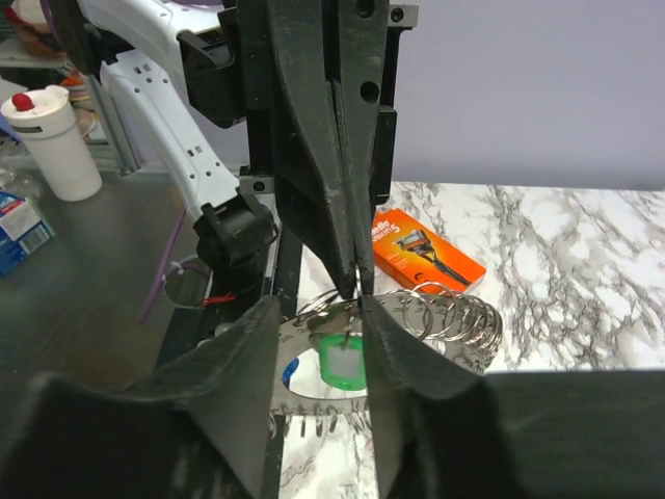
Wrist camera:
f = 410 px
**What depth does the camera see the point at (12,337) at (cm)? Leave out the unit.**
51.0

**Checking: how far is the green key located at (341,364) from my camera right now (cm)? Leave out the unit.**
17.3

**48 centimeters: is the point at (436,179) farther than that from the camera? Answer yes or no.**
Yes

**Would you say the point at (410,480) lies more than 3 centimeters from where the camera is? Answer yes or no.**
Yes

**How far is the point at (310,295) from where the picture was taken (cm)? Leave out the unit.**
57.3

